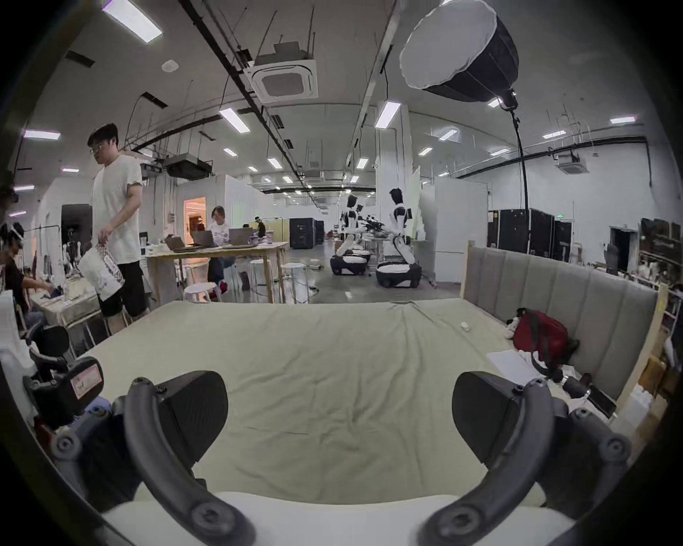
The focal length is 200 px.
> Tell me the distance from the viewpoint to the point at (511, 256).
It's 742mm away.
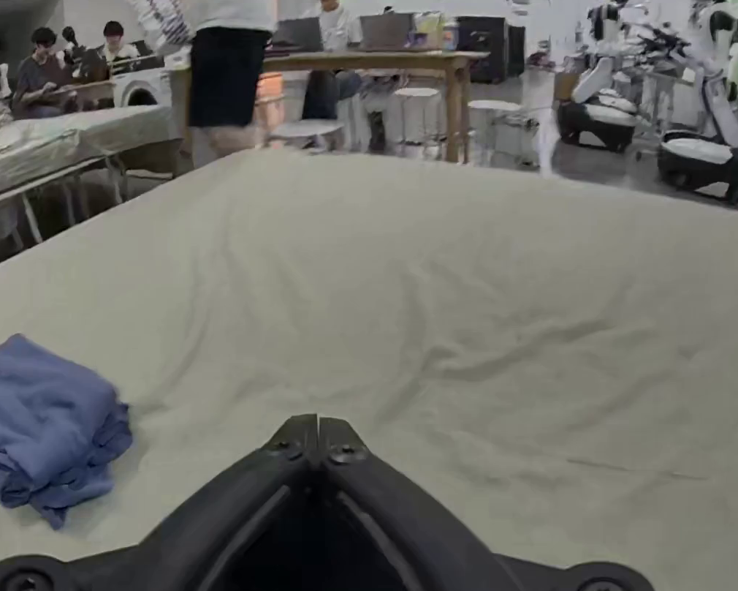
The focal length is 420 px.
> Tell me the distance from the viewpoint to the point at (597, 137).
It's 3022mm away.
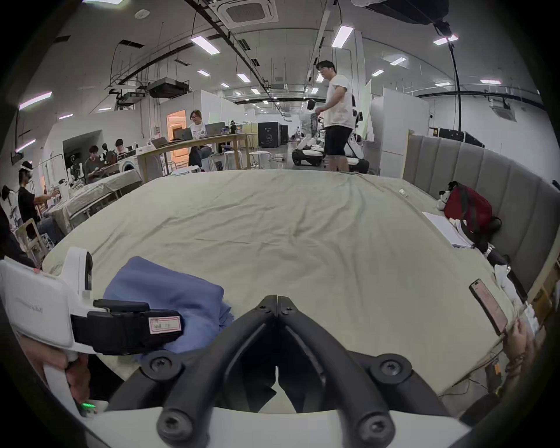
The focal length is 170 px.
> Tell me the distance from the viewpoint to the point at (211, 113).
It's 5895mm away.
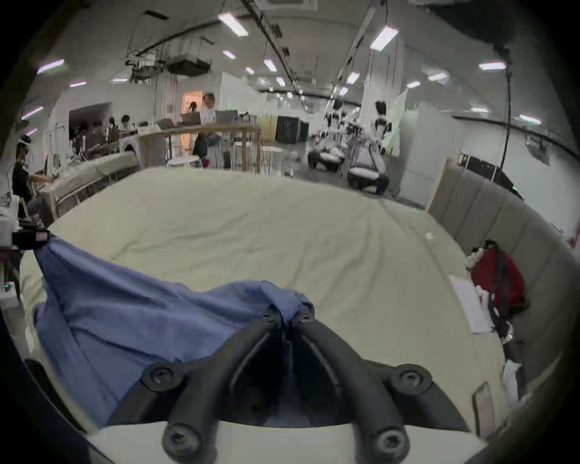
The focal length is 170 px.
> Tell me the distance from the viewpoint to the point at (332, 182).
It's 2774mm away.
